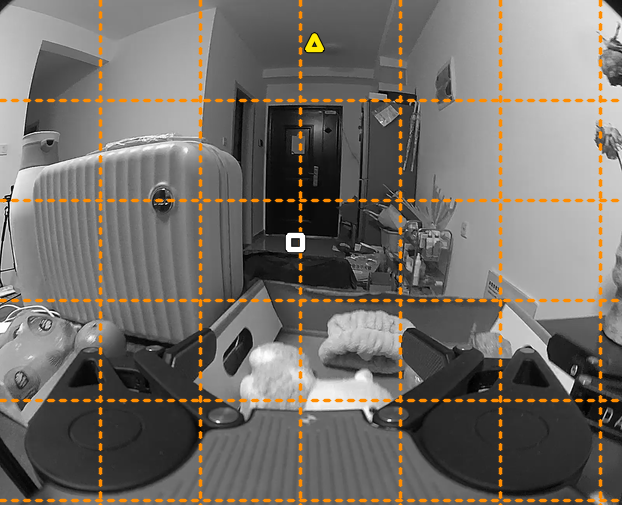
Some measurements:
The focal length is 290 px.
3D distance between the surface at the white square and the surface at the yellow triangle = 282 centimetres.
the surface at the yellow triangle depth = 282 centimetres.
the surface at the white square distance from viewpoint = 428 centimetres.
